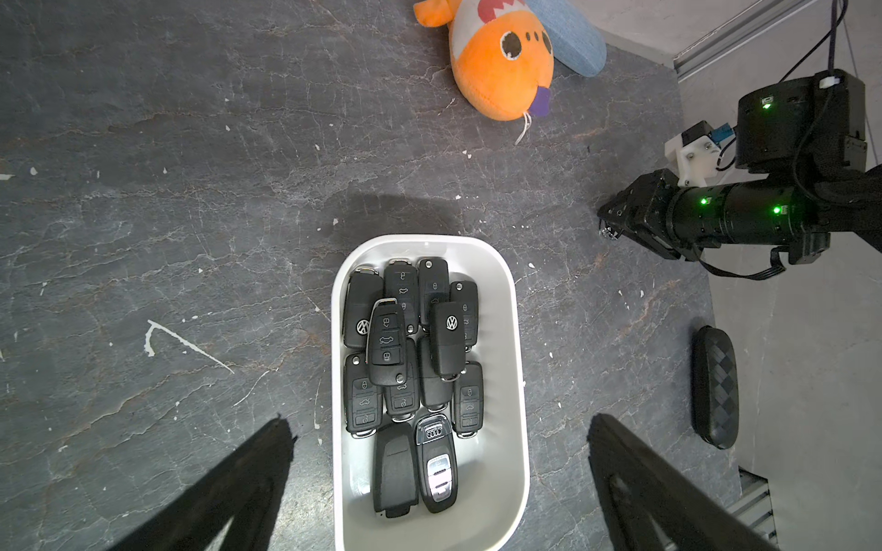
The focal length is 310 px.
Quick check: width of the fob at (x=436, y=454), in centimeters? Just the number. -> 3.8
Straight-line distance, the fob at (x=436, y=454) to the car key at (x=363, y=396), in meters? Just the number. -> 0.090
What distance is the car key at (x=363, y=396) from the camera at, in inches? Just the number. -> 10.6
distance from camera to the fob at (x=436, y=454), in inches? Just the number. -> 11.4
